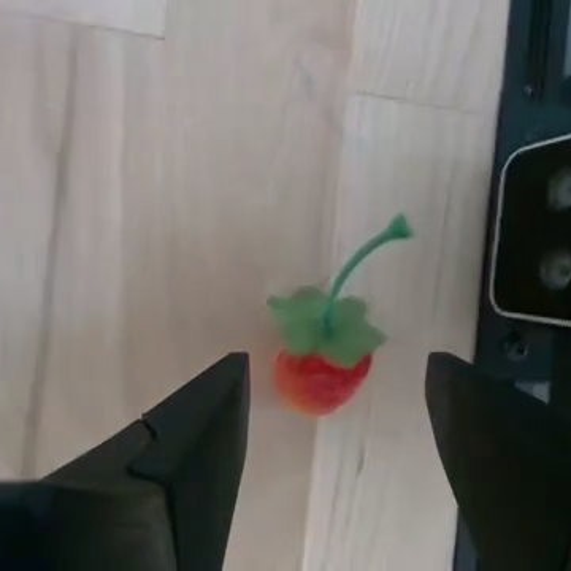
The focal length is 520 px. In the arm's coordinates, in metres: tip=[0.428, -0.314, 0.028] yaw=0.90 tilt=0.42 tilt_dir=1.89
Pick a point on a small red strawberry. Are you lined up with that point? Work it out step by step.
Small red strawberry: pixel (322, 376)
Where the gripper would land: (324, 370)
Offset right in the picture ≈ 0.000 m
Offset up in the picture ≈ -0.001 m
Picture right, in the arm's axes = (cos(yaw), sin(yaw)) = (cos(0.90), sin(0.90)) = (0.622, 0.783)
Picture up, in the arm's axes = (-sin(yaw), cos(yaw)) = (-0.783, 0.622)
Move = offset right × picture right + offset up × picture up = 0.000 × (0.622, 0.783) + (-0.001) × (-0.783, 0.622) = (0.001, -0.001) m
Goal = tip + move = (0.428, -0.314) + (0.001, -0.001) = (0.429, -0.315) m
Distance to move = √(0.001² + (-0.001)²) = 0.001 m
Lined up (within 0.02 m)? 0.001 < 0.02, so yes
